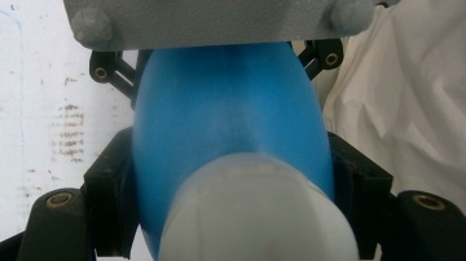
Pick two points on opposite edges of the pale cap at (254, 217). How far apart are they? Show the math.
Actual span: about 3.6 cm
Opposite edges: (167, 217), (343, 217)
Apparent span = 343 - 167 = 176 px
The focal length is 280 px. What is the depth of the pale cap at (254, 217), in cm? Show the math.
Distance = focal length * actual span / apparent span = 280 * 3.6 / 176 = 5.7 cm
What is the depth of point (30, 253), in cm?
5.3
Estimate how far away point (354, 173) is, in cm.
7.5
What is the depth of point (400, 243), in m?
0.064
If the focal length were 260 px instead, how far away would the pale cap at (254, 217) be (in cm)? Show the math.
Distance = focal length * actual span / apparent span = 260 * 3.6 / 176 = 5.3 cm
